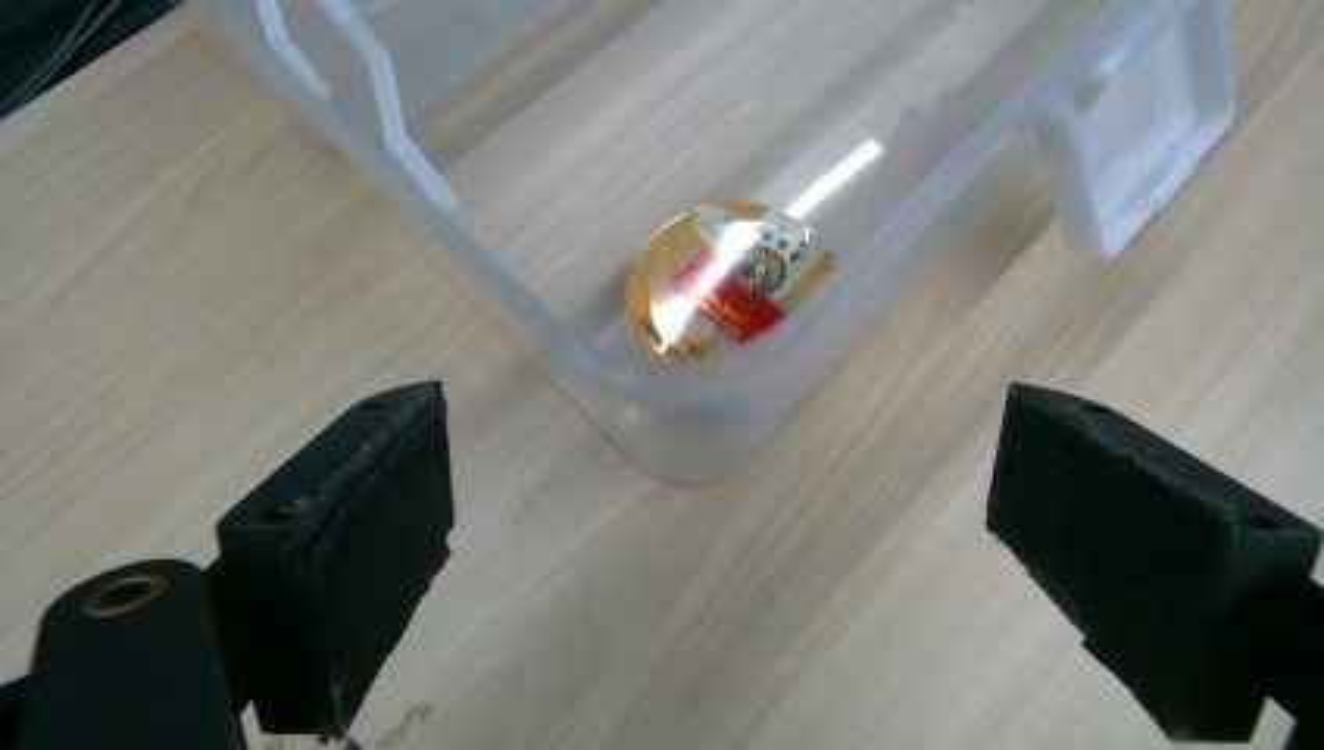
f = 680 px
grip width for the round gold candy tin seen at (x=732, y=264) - 6.6 cm
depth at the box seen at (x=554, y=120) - 28.4 cm
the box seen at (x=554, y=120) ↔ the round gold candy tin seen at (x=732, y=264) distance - 11.7 cm
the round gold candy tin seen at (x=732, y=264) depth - 21.9 cm
